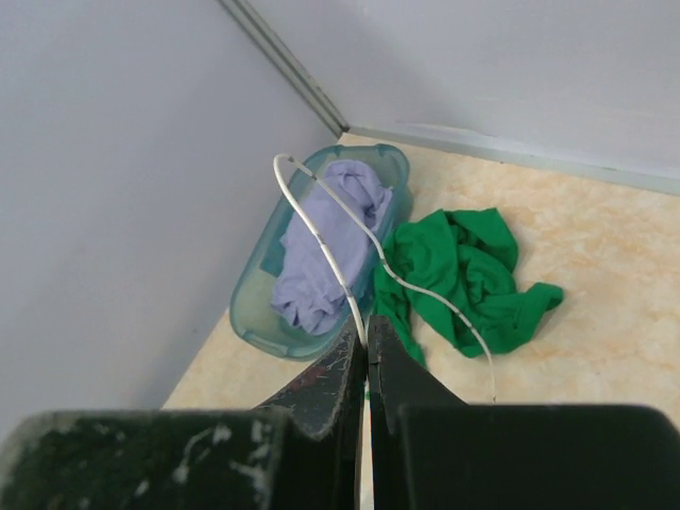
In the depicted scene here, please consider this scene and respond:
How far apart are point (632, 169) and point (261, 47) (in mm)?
646

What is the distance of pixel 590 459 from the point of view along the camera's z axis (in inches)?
1.17

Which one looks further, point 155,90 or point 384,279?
point 155,90

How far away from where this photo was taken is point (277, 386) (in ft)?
2.448

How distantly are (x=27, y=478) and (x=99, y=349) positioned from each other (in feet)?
2.953

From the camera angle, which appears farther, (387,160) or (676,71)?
(387,160)

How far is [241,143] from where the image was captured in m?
0.885

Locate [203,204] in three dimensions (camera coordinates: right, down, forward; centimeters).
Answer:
(-24.8, -9.3, 87.1)

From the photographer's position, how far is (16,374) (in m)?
0.759

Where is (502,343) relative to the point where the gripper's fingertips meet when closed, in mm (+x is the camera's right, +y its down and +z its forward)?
(187, 86, 394)

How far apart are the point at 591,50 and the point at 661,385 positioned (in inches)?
14.33

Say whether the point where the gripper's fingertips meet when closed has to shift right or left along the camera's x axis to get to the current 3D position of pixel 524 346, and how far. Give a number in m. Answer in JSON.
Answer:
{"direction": "right", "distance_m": 0.218}

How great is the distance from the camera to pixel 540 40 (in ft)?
1.645

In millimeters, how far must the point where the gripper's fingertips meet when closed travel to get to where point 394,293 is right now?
486

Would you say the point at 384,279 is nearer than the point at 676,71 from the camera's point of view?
No

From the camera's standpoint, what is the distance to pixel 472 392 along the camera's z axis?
56.0 centimetres

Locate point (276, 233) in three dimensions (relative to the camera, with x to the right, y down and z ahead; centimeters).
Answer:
(-10.8, -3.8, 81.5)

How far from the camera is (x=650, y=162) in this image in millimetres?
554

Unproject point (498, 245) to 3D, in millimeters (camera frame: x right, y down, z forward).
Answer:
(214, -12, 600)

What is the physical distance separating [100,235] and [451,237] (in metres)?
0.559

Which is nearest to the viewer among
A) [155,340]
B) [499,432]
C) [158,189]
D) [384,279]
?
[499,432]

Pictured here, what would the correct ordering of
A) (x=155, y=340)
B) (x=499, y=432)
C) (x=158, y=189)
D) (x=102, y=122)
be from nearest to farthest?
(x=499, y=432)
(x=102, y=122)
(x=158, y=189)
(x=155, y=340)

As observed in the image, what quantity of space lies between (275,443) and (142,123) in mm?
825

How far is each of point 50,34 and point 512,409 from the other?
806 mm

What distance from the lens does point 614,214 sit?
0.559m

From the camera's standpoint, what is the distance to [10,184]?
2.234 ft

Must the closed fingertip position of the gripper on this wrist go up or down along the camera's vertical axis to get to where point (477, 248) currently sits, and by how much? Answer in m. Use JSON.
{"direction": "up", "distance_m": 0.031}
